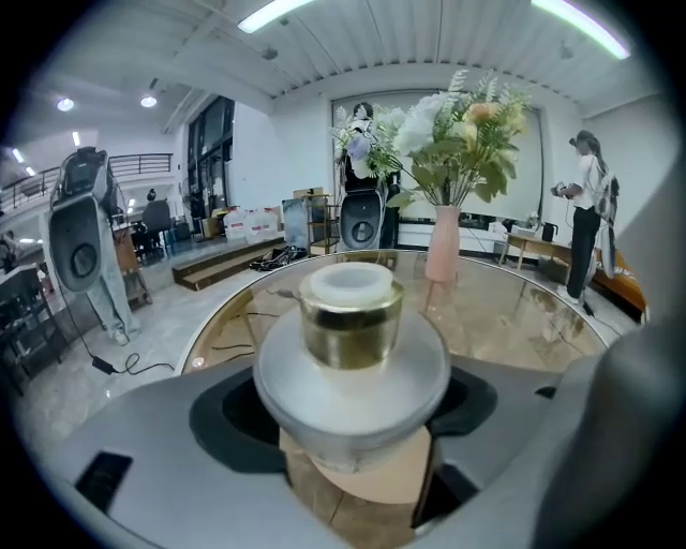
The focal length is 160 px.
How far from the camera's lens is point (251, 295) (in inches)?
10.12

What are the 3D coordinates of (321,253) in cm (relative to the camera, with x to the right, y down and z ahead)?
(-30.2, -24.1, 196.3)

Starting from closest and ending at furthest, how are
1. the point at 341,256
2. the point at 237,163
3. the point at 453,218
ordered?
1. the point at 453,218
2. the point at 341,256
3. the point at 237,163

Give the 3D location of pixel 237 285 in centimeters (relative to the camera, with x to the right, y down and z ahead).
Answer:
(-96.0, 11.2, 127.9)

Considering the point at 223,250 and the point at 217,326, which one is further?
the point at 223,250

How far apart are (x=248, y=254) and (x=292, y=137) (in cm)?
214.0

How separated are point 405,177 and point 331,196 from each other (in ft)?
3.82

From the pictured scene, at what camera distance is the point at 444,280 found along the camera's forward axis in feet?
0.86

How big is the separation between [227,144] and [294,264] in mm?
5192

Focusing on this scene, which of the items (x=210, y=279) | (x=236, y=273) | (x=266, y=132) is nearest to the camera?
(x=210, y=279)

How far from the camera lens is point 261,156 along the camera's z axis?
251.8 cm

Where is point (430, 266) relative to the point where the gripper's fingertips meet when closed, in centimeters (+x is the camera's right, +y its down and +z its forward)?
(14.6, -6.6, 16.4)

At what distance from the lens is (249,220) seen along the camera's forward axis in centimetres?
220.1

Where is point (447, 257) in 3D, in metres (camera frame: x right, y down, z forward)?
(0.173, -0.026, 0.248)

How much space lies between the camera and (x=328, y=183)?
2.36 metres

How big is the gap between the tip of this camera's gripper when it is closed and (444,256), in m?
0.23

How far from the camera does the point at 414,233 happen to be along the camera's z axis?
2165 millimetres

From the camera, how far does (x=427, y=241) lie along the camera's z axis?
2137mm

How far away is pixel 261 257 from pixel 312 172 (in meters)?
1.65

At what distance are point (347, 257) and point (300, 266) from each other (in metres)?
0.13

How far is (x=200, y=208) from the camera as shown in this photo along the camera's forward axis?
3.82 meters

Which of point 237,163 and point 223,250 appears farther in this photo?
point 237,163

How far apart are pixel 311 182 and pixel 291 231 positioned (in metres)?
0.95

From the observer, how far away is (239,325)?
21.4cm

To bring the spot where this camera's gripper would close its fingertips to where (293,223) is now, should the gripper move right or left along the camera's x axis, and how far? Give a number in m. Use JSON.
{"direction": "left", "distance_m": 0.739}
